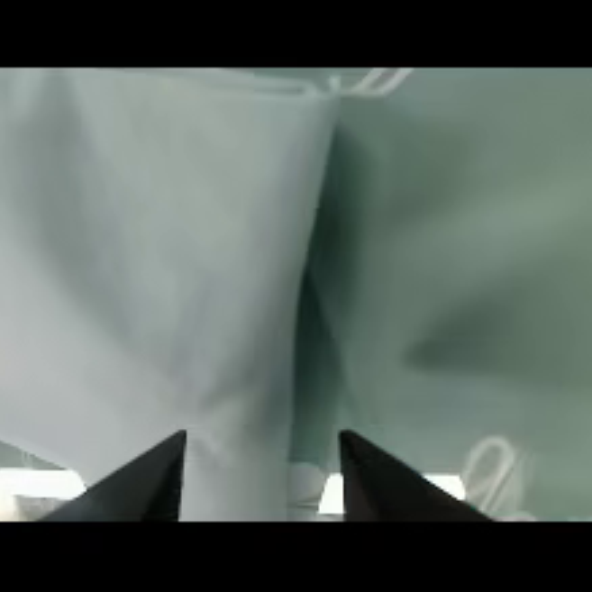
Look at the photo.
Operator: Estimate depth: pixel (347, 95). In cm, please. No need to be exact.
Robot: About 16 centimetres
Operator: Can you tell how far pixel (569, 412) is from the camera? In cm, please. No need to be exact.
Robot: About 16 centimetres
Operator: What's the camera's distance to pixel (498, 139)? In cm, please. No need to be exact.
Robot: About 15 centimetres
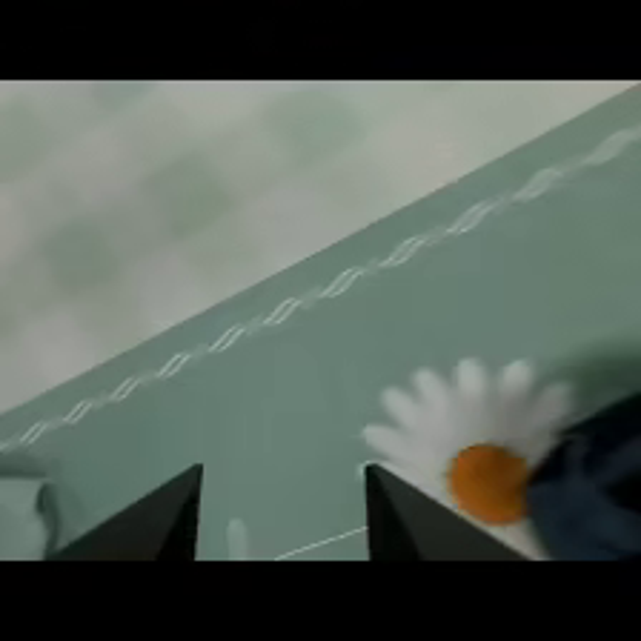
Operator: Estimate depth: pixel (316, 161). In cm, please. No need to be exact.
Robot: About 35 centimetres
Operator: Can you tell how far pixel (327, 241) is from the camera? In cm, please. No need to be exact.
Robot: About 34 centimetres
Operator: What's the camera's distance to pixel (470, 304)? In cm, please. No need to be exact.
Robot: About 32 centimetres
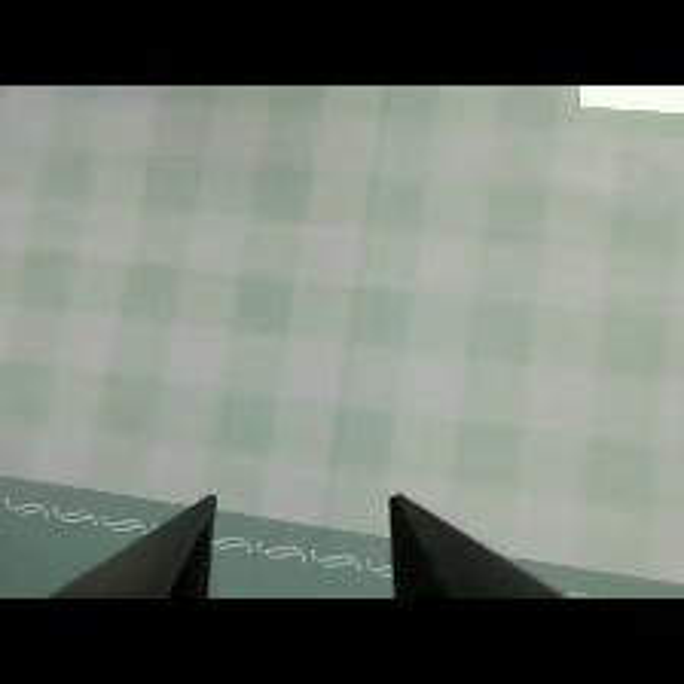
Operator: Estimate depth: pixel (328, 407). In cm, please. No need to be exact.
Robot: About 45 centimetres
Operator: Can you tell how far pixel (316, 407) is from the camera? In cm, please. No need to be exact.
Robot: About 46 centimetres
Operator: What's the camera's distance to pixel (328, 367)? In cm, please. No need to be exact.
Robot: About 46 centimetres
